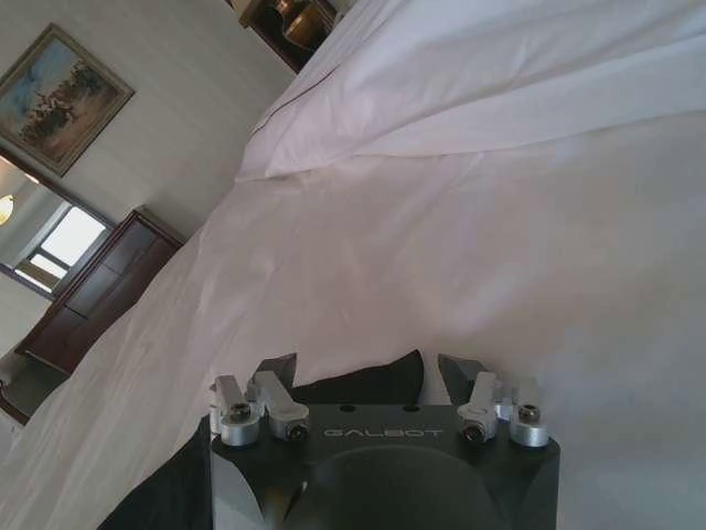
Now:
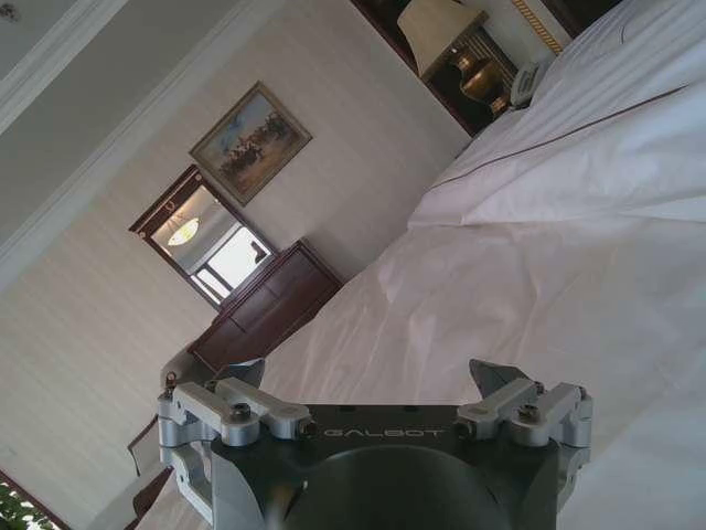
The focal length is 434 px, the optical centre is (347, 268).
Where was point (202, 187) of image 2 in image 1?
[0, 156]
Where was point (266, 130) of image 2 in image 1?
[74, 85]
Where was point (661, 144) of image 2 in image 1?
[373, 80]
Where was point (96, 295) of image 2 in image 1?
out of view
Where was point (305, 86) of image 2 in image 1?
[114, 31]
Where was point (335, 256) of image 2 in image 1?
[182, 222]
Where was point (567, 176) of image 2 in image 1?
[321, 118]
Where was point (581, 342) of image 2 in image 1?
[301, 290]
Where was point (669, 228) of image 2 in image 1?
[393, 164]
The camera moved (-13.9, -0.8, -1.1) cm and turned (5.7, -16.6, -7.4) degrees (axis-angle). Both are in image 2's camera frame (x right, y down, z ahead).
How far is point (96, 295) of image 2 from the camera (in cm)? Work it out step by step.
Match in image 1: out of view, so can't triangulate
Depth ≈ 357.3 cm
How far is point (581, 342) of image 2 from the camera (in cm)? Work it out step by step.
Match in image 1: (301, 290)
Lens distortion: small
With the camera's turn undone = (301, 290) rotated by (-5.7, 16.6, 7.4) degrees = (422, 336)
Disparity in x = 422 − 581 = -159 px
Pixels from centre = 422 − 347 = 75 px
Depth = (focal length × move right − pixels from centre × move ahead) / disparity = (434 × (-13.9) − 75 × (-1.1)) / (-159) = (-6032.6 − (-82.5)) / (-159) = -5950.1 / (-159) = 37.4 cm
